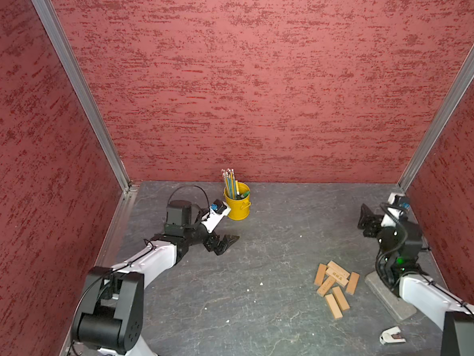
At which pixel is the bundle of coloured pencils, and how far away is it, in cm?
(233, 188), 105.3 cm
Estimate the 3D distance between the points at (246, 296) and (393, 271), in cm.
44.4
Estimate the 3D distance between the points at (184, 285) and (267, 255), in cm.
29.5
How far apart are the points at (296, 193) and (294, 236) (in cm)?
22.0
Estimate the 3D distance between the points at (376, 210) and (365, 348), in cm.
53.7
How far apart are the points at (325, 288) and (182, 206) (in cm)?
52.3
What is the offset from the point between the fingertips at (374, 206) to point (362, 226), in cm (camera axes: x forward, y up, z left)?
-5.1, -5.6, 5.7
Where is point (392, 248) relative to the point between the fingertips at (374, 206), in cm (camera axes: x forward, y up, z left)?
-17.2, -10.3, 3.0
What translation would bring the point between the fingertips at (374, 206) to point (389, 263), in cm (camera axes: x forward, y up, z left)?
-17.2, -14.1, 3.7
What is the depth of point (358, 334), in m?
0.854
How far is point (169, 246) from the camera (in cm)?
65.7
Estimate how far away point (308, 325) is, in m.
0.870
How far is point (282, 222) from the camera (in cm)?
111.4
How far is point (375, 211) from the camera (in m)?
1.149
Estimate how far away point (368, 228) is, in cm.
79.6
